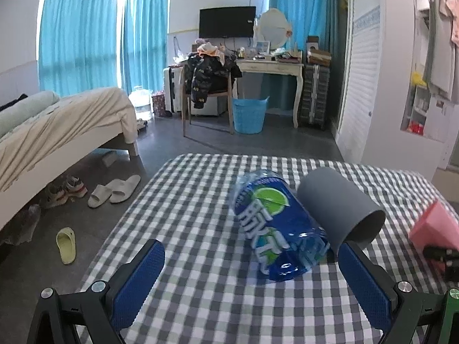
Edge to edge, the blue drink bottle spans 2.5 inches.
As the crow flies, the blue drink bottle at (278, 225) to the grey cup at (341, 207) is 2.9 inches.
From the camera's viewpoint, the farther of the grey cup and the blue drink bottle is the grey cup.
